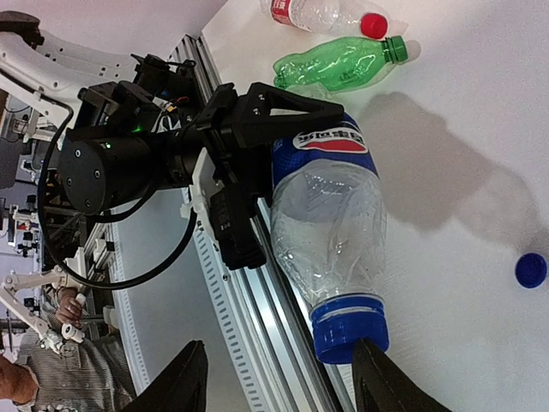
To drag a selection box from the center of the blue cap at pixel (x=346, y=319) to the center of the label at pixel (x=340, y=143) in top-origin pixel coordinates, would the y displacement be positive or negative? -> Negative.
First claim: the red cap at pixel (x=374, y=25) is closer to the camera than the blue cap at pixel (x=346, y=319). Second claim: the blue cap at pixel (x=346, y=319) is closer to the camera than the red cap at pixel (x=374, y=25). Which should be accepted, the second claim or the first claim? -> The second claim.
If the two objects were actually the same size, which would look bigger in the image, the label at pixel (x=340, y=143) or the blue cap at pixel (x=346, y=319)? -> The blue cap.
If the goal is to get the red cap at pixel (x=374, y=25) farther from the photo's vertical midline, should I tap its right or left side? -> Left.
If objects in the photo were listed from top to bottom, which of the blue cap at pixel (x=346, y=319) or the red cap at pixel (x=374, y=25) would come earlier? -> The red cap.
